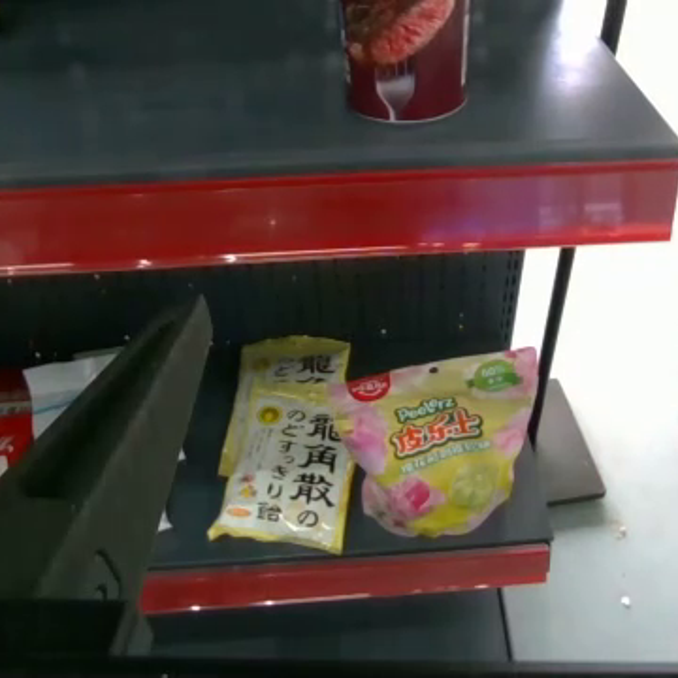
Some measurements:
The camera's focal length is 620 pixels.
- To bring the can at column 405, row 36 to the yellow packet at column 292, row 473, should the robot move it toward the left or the right side of the image?
- Left
- Is the yellow packet at column 292, row 473 narrow enough to fit between fingers with a 90 millimetres opening? (yes/no)
- No
- hey, quick one: if someone slid the can at column 405, row 36 over to the yellow packet at column 292, row 473, would it be getting closer to the camera or farther from it?
- Farther
- Hey, in this wrist-cam shot, is the yellow packet at column 292, row 473 down or up from the can at column 405, row 36?
- Down
